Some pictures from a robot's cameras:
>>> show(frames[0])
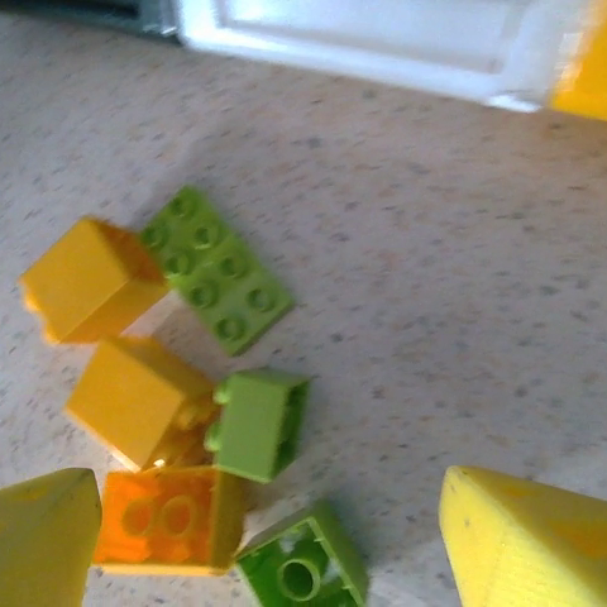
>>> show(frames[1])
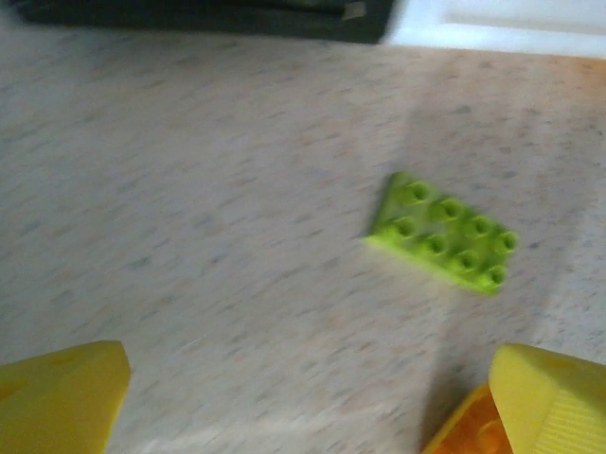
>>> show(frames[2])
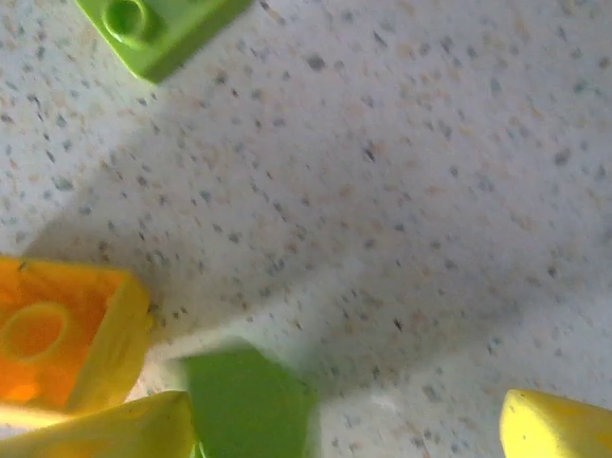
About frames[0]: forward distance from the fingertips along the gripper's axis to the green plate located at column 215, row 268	4 inches
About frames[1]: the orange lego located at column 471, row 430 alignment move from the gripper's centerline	right 3 inches, down 3 inches
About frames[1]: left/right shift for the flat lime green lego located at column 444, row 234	right 2 inches
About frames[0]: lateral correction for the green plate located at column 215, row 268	left
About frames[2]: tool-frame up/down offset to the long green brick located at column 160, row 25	up 3 inches
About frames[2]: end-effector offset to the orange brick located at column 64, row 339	left 2 inches, up 1 inch, back 0 inches
